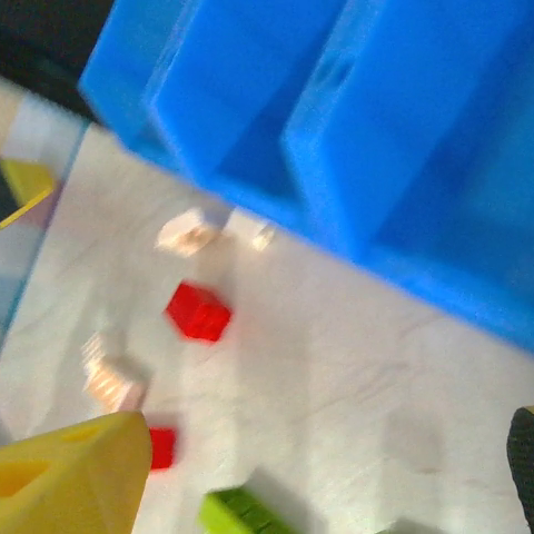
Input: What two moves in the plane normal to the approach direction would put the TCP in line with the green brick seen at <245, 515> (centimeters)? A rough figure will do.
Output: 5 left; 17 down
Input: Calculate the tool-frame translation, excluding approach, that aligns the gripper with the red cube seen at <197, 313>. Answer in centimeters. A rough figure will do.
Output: 10 left; 10 down
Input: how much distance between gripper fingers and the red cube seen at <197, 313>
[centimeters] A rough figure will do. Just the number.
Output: 25
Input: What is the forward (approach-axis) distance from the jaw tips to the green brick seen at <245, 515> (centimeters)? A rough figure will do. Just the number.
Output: 10
